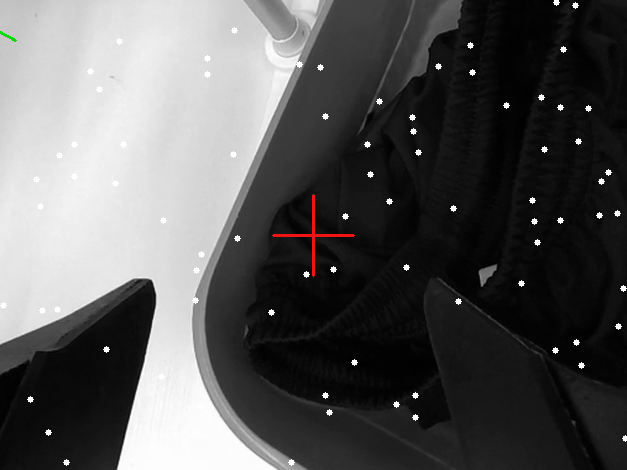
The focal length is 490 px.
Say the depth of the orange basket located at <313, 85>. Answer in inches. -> As far as I can tell, the orange basket located at <313, 85> is 10.8 in from the camera.
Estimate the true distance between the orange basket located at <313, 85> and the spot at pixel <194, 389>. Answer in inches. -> As the crow flies, the orange basket located at <313, 85> to the spot at pixel <194, 389> is 11.5 in.
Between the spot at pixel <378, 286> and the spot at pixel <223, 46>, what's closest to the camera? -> Comparing the spot at pixel <378, 286> and the spot at pixel <223, 46>, the smaller distance from the camera belongs to the spot at pixel <378, 286>.
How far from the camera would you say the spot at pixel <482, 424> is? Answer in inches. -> The depth of the spot at pixel <482, 424> is 4.3 in.
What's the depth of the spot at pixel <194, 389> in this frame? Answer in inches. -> The spot at pixel <194, 389> lies at roughly 17.0 in from the camera.
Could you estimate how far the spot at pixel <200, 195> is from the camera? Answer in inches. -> The spot at pixel <200, 195> sits 18.1 in from the camera.
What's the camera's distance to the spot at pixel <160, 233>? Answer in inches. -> The z-distance from the camera to the spot at pixel <160, 233> is 18.4 in.
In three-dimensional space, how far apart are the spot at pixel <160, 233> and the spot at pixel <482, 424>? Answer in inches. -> The distance separating the spot at pixel <160, 233> and the spot at pixel <482, 424> is roughly 16.0 in.
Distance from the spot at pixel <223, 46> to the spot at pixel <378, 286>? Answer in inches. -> The Euclidean distance from the spot at pixel <378, 286> to the spot at pixel <223, 46> measures 13.7 in.
